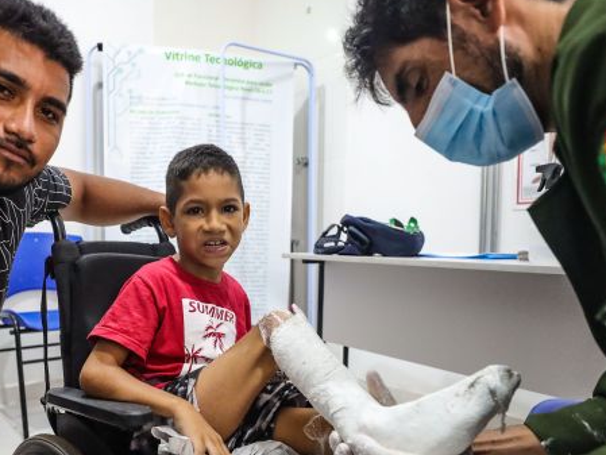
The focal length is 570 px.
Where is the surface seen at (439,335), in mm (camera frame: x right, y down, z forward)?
(522, 424, 2242)

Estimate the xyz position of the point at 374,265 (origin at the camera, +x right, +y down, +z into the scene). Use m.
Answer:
(0.30, 0.16, 2.44)

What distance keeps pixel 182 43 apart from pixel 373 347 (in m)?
2.21

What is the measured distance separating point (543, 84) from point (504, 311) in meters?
1.41

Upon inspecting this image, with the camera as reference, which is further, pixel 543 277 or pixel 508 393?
pixel 543 277

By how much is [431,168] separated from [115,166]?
1.57 m

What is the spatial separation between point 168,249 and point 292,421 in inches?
22.2

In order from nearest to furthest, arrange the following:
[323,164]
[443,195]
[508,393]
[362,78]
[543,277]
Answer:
[508,393] < [362,78] < [543,277] < [443,195] < [323,164]

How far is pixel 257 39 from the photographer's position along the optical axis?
3941mm

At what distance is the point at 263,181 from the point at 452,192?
1015 mm

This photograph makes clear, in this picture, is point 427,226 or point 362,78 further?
point 427,226

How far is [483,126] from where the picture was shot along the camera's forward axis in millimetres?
834

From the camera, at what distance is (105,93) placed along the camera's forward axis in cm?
287

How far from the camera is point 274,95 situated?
3.26 meters

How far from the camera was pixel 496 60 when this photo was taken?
2.52 feet

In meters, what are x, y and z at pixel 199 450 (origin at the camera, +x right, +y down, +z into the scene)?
(-0.17, 0.37, 0.90)

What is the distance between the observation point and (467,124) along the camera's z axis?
0.85 meters

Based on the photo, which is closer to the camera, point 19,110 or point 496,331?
point 19,110

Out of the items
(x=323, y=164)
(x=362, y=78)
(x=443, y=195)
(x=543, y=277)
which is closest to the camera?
(x=362, y=78)

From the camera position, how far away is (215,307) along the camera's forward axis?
1276 millimetres

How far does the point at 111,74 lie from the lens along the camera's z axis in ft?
9.48

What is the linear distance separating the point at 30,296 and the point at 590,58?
9.16 feet

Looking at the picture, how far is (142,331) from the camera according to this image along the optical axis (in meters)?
1.11
